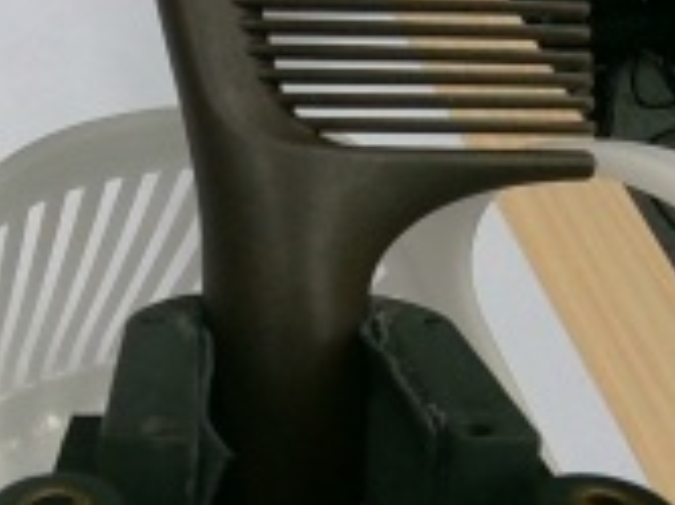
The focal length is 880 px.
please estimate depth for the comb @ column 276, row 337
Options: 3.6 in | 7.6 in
3.6 in
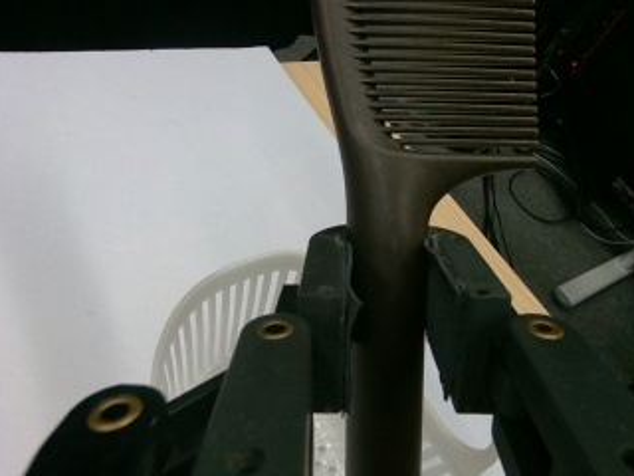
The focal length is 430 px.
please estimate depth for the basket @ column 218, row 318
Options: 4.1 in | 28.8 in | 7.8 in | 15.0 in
7.8 in
